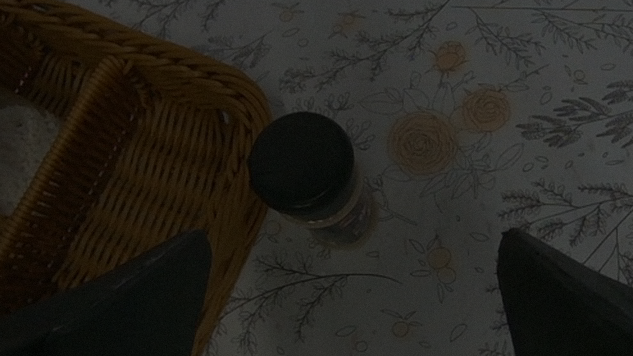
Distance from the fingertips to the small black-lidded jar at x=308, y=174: 6.4 cm.
